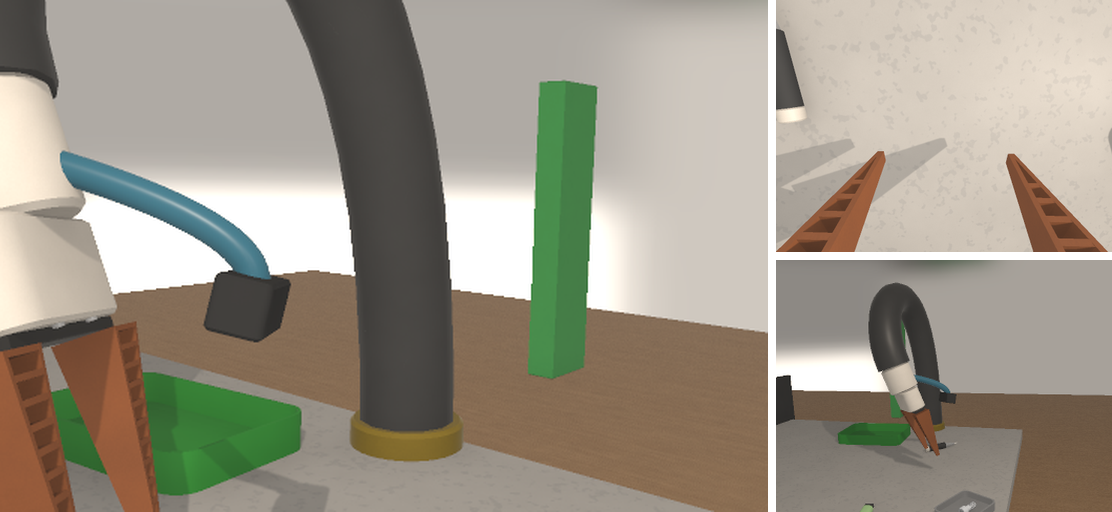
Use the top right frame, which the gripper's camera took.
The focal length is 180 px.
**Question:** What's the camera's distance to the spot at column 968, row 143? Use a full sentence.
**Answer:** Judging by eye, the spot at column 968, row 143 is 15.7 cm from the camera.

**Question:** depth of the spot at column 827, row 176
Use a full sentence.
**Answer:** From where the picture was taken, the spot at column 827, row 176 is about 15.2 cm away.

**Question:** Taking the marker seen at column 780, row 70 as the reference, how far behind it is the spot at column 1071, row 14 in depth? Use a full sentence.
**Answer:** Taking the marker seen at column 780, row 70 as the reference, the spot at column 1071, row 14 is farther away by 2.4 cm.

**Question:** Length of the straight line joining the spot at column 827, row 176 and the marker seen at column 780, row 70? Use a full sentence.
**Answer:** The direct distance between the spot at column 827, row 176 and the marker seen at column 780, row 70 works out to 8.5 cm.

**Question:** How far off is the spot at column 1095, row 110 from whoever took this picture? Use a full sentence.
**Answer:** Along the camera's viewing axis, the spot at column 1095, row 110 is 16.2 cm out.

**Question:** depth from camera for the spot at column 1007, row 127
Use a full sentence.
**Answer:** The camera sees the spot at column 1007, row 127 at a depth of 15.7 cm.

